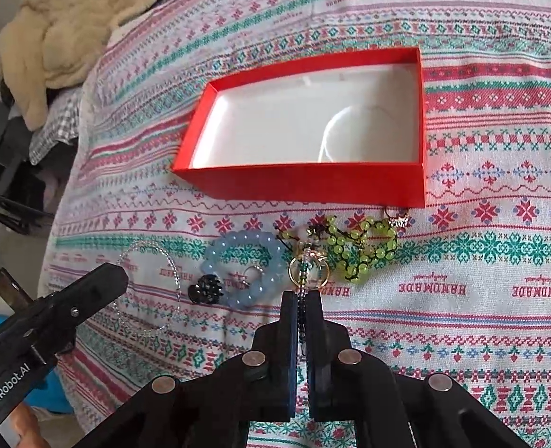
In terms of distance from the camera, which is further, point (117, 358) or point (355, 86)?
point (117, 358)

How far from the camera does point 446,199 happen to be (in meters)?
0.166

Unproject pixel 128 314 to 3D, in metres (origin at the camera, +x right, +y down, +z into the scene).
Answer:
(-0.158, 0.094, 0.271)

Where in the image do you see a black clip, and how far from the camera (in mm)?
(206,290), 217 mm

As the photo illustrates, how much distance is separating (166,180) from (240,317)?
157 millimetres

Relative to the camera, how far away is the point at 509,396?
0.339ft

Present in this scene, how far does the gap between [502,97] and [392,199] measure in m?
0.130

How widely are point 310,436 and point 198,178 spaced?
7.90 inches

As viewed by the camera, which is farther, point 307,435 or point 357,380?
point 307,435

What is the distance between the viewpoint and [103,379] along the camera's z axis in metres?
0.258

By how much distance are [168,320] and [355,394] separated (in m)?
0.211

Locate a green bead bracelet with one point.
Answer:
(358, 251)

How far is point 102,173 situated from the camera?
361 mm

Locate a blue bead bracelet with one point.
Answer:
(244,270)

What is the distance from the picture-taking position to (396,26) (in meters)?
0.215

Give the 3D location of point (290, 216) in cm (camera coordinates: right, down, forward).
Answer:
(1.1, -0.6, 21.9)

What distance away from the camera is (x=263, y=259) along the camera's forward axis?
0.218 m

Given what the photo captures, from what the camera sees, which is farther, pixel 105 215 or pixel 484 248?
pixel 105 215

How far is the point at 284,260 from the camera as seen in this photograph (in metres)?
0.206

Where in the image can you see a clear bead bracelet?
[154,285]

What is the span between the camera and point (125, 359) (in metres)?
0.249
